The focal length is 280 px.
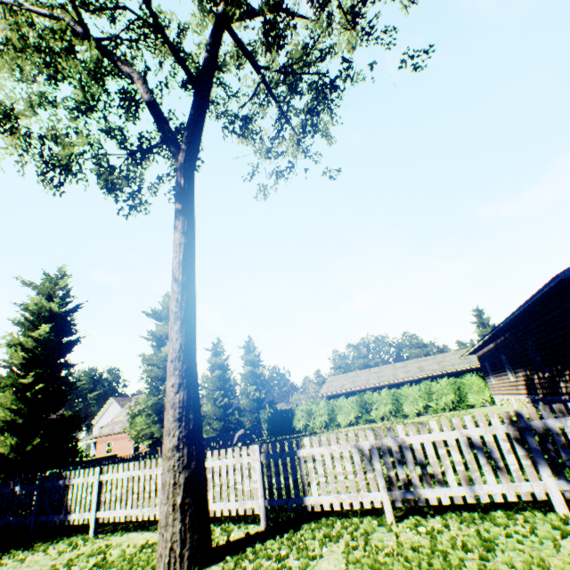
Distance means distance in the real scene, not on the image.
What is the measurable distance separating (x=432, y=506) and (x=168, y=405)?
5.29 metres

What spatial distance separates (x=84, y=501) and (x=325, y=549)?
7.12 m

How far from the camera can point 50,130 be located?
10.8 m

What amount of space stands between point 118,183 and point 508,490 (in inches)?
438

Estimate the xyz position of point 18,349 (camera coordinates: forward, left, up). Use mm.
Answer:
(14242, 13330, -3227)

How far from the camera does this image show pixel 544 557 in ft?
10.8

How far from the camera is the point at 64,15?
10.3 m

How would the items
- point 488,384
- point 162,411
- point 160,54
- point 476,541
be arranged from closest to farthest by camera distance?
point 476,541, point 160,54, point 162,411, point 488,384

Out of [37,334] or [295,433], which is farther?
[295,433]

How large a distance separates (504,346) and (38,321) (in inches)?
1073

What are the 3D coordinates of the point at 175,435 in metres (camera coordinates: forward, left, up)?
(5.05, 1.93, -2.68)

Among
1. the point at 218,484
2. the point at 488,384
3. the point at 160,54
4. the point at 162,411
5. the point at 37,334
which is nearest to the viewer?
the point at 218,484

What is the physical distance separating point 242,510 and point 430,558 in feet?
12.5

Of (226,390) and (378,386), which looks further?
(378,386)

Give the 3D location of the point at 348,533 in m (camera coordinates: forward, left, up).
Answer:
(4.73, -1.06, -4.12)

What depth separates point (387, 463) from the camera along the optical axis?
5219 millimetres

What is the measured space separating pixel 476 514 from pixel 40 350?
18904 millimetres

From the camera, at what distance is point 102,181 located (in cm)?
966

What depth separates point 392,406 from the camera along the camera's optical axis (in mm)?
27578

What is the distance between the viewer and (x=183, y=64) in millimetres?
7746

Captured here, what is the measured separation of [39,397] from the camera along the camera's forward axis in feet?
46.1

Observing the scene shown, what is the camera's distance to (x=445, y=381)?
27.7 m

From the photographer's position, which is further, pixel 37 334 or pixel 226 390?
pixel 226 390
